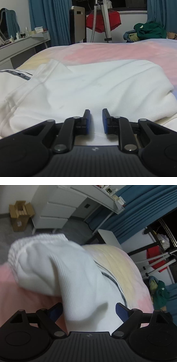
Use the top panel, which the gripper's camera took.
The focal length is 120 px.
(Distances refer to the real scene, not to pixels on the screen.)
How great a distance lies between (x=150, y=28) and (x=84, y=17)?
0.736m

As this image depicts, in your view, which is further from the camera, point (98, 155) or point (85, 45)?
point (85, 45)

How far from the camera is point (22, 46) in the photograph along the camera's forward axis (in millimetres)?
1336

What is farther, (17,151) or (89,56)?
(89,56)

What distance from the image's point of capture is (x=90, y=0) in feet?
6.147

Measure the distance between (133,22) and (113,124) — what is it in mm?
1731

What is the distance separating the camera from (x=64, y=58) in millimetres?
429

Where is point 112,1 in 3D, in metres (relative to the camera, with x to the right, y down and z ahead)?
(0.404, -1.581, 1.759)

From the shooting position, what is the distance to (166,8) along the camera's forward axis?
1.030 meters

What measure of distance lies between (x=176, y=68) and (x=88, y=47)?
0.341 meters

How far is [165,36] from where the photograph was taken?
3.262ft

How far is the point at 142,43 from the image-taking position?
1.352 ft

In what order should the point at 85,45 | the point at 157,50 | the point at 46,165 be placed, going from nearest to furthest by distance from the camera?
the point at 46,165 → the point at 157,50 → the point at 85,45

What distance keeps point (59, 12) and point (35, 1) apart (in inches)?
25.61

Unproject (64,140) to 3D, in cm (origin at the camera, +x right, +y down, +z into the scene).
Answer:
(-1.4, 3.0, 6.5)

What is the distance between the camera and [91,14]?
1203 millimetres

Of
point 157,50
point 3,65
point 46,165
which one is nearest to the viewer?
point 46,165

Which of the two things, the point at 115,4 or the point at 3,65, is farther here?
the point at 115,4

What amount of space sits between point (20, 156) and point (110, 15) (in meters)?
1.416

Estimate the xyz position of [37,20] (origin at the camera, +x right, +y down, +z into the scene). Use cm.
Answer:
(-94.5, -121.7, 179.5)

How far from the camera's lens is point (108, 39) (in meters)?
1.077

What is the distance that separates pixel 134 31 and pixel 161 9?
0.530 meters

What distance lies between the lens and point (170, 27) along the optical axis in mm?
1124
